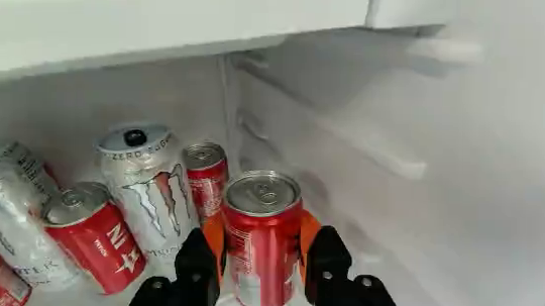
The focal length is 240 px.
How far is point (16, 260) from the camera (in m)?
0.198
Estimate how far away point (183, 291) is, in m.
0.120
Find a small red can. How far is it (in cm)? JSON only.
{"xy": [83, 219], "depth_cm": 19.5}
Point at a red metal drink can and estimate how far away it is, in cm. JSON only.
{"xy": [206, 163], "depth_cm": 24.9}
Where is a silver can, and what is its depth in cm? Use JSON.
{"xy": [141, 163], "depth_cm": 18.2}
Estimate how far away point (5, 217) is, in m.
0.179
